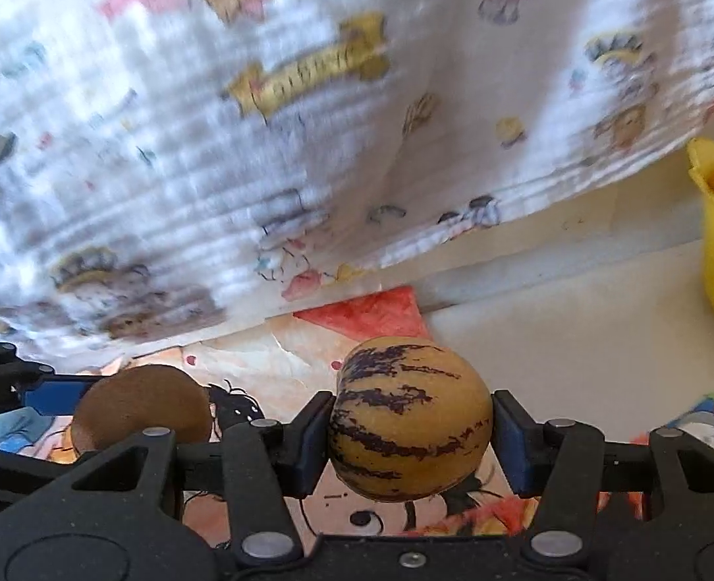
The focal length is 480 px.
How much greater is the camera distance to the spot at x=339, y=235 than to the spot at x=259, y=140 in millimeters? No need to be exact. Format: JSON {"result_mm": 50}
Of the spot at x=695, y=303 and the spot at x=308, y=224, which one is farther from the camera? Format: JSON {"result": "spot at x=695, y=303"}
Compute the depth of the spot at x=255, y=363 in camera coordinates. Measure in millimeters. No need to be exact. Format: JSON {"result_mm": 297}
Check whether the distance from the camera to the spot at x=9, y=340 exceeds 460 millimeters. Format: JSON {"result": false}
Depth reading at the spot at x=103, y=383 in millimeters? No need to be exact. Format: JSON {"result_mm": 182}
What is the direct line distance between the spot at x=9, y=340 and the spot at x=259, y=140 in millimeters? No need to be exact. Format: JSON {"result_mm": 184}
